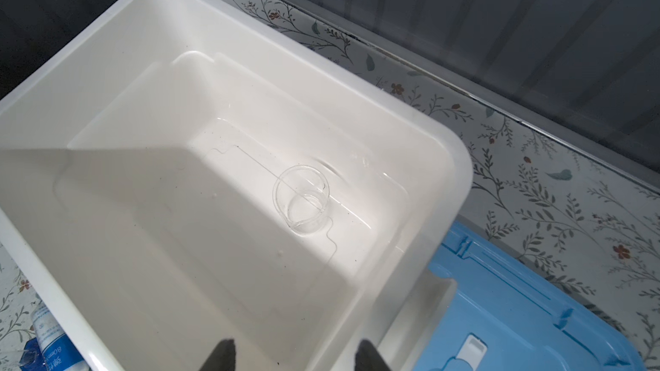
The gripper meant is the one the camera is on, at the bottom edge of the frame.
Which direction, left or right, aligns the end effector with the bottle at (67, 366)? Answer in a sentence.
Horizontally, the bottle at (67, 366) is offset from the gripper to the left.
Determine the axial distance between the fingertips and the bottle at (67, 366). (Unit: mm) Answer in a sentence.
Along the tool axis, the bottle at (67, 366) sits beyond the tool tip by 130 millimeters.
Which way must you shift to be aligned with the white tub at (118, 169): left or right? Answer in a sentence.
To grasp the white tub at (118, 169), the jaws have to slide left.
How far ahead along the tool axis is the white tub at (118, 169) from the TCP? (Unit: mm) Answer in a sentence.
Moving straight along its axis, the tool tip reaches the level of the white tub at (118, 169) after 250 millimeters.
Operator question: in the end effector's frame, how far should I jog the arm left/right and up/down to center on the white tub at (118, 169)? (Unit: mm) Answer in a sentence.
It's 202 millimeters left and 41 millimeters down in the gripper's frame.
